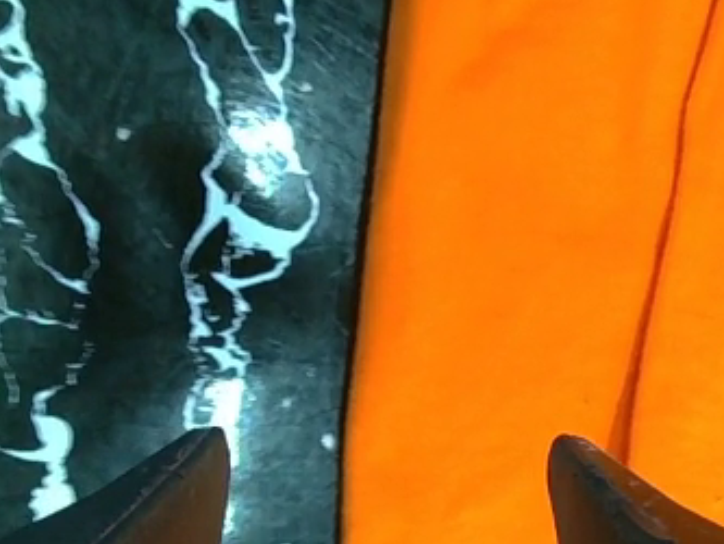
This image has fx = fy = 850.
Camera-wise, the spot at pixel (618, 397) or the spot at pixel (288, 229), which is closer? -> The closer one is the spot at pixel (288, 229).
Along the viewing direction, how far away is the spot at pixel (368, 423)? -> Depth: 20.2 cm.
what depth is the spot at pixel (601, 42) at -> The spot at pixel (601, 42) sits about 19.9 cm away.
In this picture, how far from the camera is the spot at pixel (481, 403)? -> It's roughly 20.9 cm from the lens.
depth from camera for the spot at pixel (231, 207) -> Approximately 18.9 cm.
